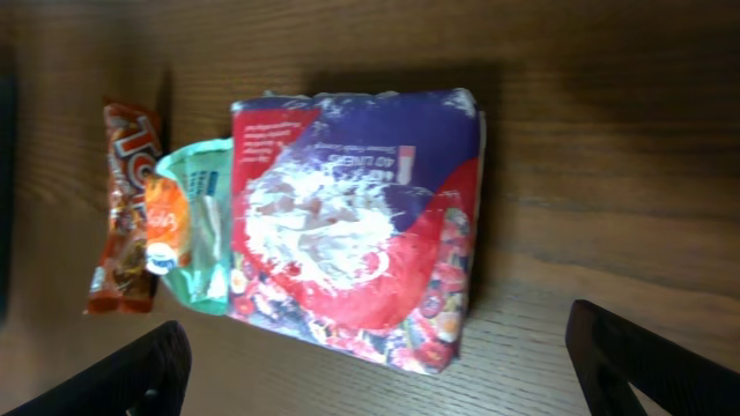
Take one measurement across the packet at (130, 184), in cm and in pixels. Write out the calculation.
Actual size ≈ 16.2 cm
Edges: (119, 309), (138, 107)
Size in the image = √((138 - 119)² + (309 - 107)²) = 203 px
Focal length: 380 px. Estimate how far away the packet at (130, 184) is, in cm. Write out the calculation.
Distance = focal length × actual size / size in the image = 380 × 16.2 / 203 = 30.3 cm
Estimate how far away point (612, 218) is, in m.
0.17
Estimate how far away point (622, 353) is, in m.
0.07
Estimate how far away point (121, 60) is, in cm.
34.5
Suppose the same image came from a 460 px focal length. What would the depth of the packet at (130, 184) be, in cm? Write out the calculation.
Distance = focal length × actual size / size in the image = 460 × 16.2 / 203 = 36.7 cm
